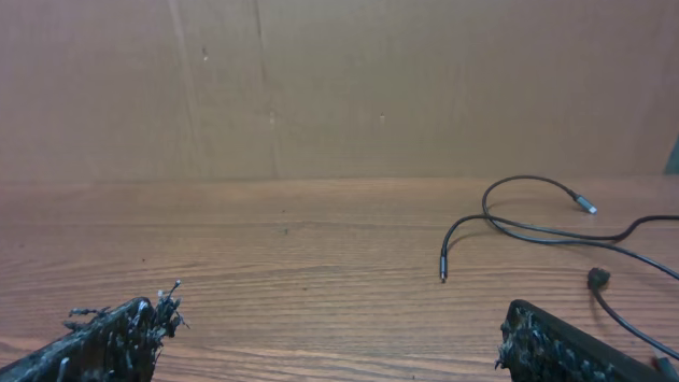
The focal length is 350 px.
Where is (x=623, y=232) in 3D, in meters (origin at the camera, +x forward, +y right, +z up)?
(0.444, 0.361, -0.053)

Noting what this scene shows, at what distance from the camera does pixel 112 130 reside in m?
0.648

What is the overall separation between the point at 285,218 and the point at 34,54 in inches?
21.29

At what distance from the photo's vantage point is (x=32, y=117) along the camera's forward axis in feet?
2.136

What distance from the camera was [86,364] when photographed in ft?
0.217

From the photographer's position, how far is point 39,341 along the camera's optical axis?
33.1 centimetres

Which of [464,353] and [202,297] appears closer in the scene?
[464,353]

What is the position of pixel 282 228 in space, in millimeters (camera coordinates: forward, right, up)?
(499, -82, -54)

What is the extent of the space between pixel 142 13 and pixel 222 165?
0.913 ft

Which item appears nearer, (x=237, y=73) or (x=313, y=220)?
(x=313, y=220)

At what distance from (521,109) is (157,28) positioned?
612 millimetres

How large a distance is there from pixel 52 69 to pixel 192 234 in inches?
16.74

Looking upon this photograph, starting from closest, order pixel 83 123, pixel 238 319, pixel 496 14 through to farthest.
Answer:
pixel 238 319 → pixel 496 14 → pixel 83 123

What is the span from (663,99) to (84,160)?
1024mm

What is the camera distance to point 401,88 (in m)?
0.573

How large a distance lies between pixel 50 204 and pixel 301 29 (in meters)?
0.537

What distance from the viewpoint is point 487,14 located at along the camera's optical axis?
1.696 feet

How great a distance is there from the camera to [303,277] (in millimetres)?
400

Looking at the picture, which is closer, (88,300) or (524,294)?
(524,294)

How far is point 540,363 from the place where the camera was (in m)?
0.082

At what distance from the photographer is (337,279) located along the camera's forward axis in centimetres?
39.3

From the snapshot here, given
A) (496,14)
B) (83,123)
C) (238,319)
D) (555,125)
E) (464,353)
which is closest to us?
(464,353)

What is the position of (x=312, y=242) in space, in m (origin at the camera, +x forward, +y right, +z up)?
(0.460, -0.036, -0.068)
